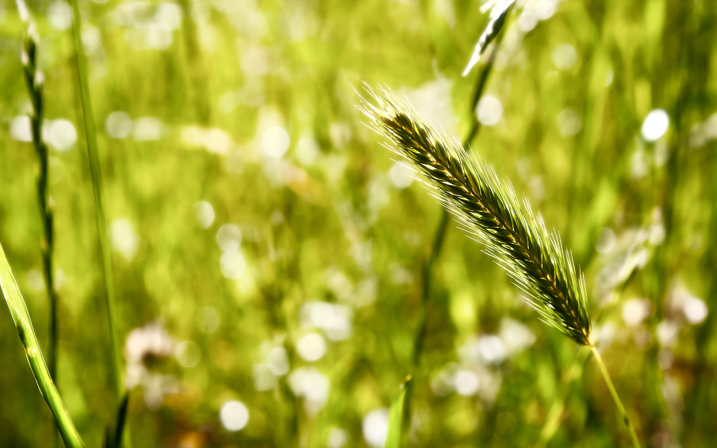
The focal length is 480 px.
Any idea how wide the husk on grain spike is? Answer: about 13mm
For this image, determine the depth of the dark green stalk at [445, 211]. Answer: about 123mm
Length of the straight line joining the husk on grain spike at [489, 214] and the dark green stalk at [445, 211]? Answer: about 17mm
